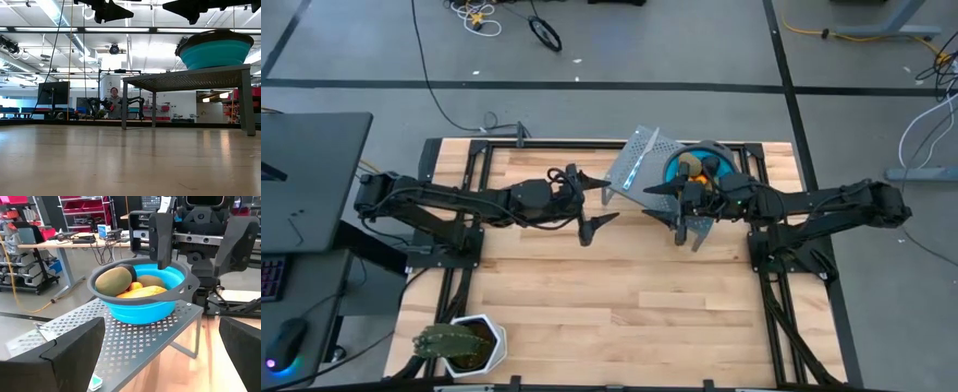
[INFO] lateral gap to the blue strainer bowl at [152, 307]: 0.004 metres to the left.
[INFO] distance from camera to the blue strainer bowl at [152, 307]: 0.287 metres.
